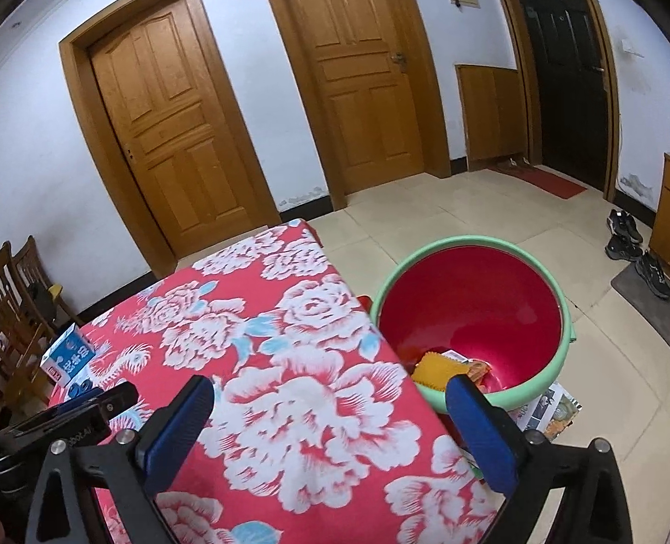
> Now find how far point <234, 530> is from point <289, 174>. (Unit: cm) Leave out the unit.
177.1
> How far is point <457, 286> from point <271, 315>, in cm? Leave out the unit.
27.6
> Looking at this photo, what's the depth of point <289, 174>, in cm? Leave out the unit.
169.5
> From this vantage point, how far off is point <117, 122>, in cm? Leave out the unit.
132.8
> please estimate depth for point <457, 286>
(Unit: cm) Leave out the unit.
40.5
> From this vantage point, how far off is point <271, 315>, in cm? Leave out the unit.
31.4
